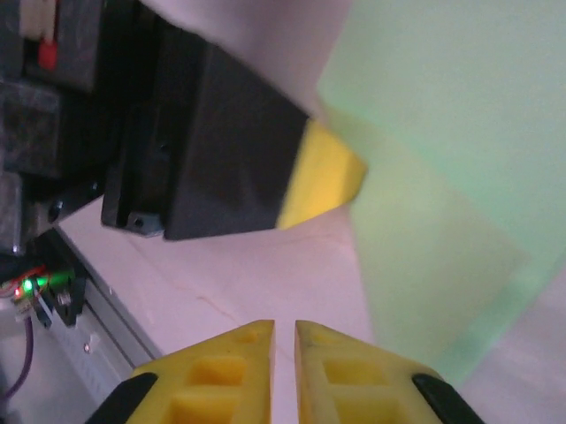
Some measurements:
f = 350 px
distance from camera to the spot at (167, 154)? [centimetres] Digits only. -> 10.5
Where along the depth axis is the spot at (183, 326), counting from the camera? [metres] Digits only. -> 0.224
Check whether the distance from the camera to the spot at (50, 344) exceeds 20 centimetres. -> Yep
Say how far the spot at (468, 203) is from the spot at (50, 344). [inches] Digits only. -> 17.9
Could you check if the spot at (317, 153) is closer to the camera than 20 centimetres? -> Yep
